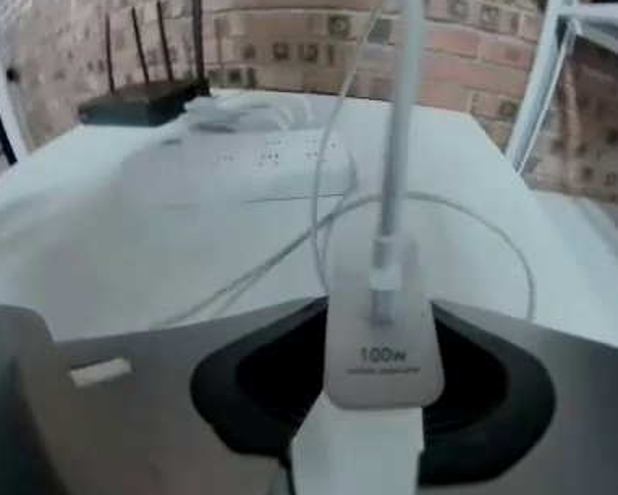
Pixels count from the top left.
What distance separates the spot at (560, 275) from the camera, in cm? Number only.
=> 13.3
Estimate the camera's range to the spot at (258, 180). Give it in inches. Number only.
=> 9.0
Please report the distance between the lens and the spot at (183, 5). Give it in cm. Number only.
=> 38.8
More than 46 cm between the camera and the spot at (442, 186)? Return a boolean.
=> false
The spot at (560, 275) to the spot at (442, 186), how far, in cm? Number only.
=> 14.3
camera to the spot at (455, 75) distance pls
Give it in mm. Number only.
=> 334
